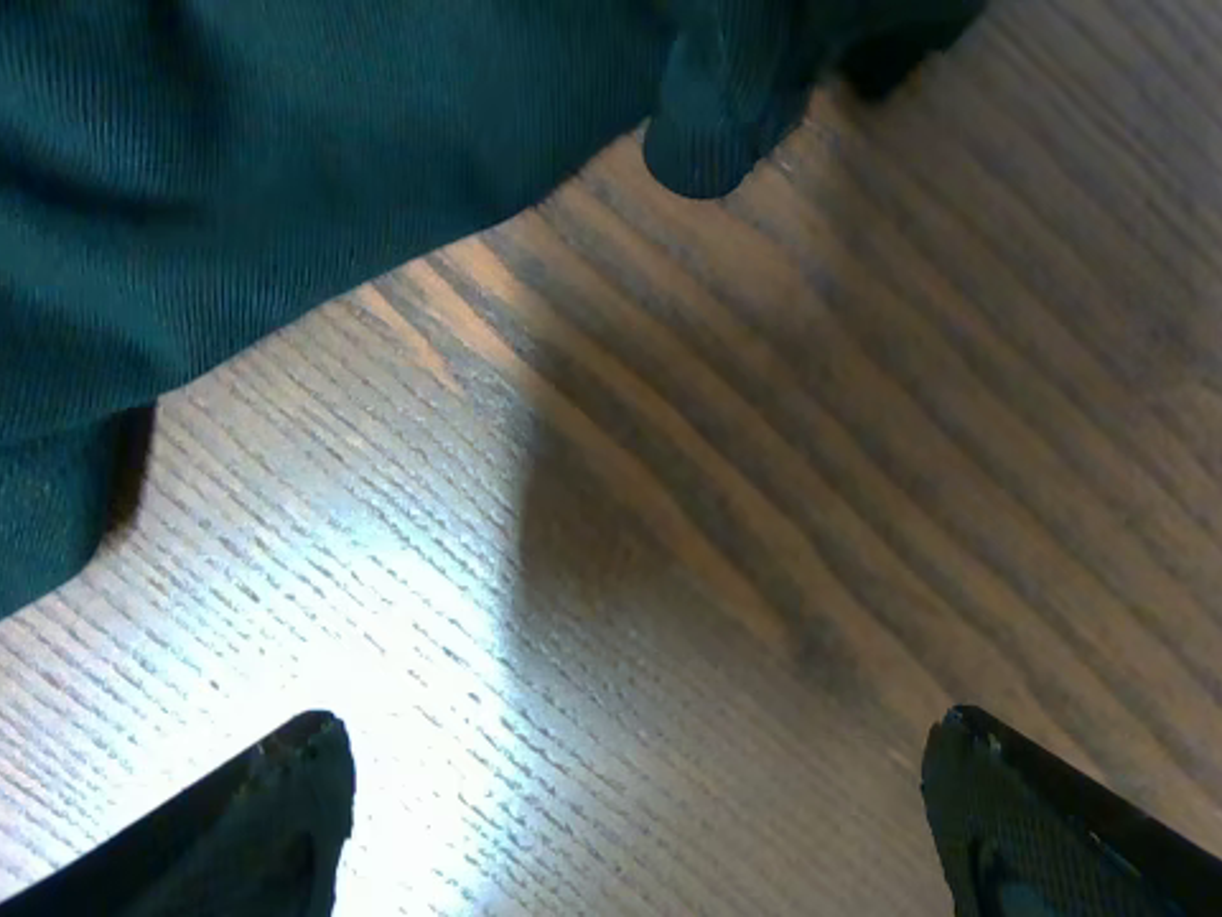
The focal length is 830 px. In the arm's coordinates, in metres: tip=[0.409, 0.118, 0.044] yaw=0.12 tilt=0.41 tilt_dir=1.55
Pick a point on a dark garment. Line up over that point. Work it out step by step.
Dark garment: at (131, 174)
Spot straight below the gripper: (619, 633)
Offset right in the image ≈ -0.074 m
Offset up in the image ≈ 0.074 m
Image right, in the arm's axes = (cos(yaw), sin(yaw)) = (cos(0.12), sin(0.12)) = (0.993, 0.120)
Image up, in the arm's axes = (-sin(yaw), cos(yaw)) = (-0.120, 0.993)
Move = offset right * image right + offset up * image up = -0.074 * (0.993, 0.120) + 0.074 * (-0.120, 0.993) = (-0.082, 0.065) m
New position = tip + move = (0.409, 0.118) + (-0.082, 0.065) = (0.327, 0.183) m
Distance to move = sqrt((-0.082)^2 + 0.065^2) = 0.105 m
Lined up before moving (within 0.02 m)? 0.105 >= 0.02, so no
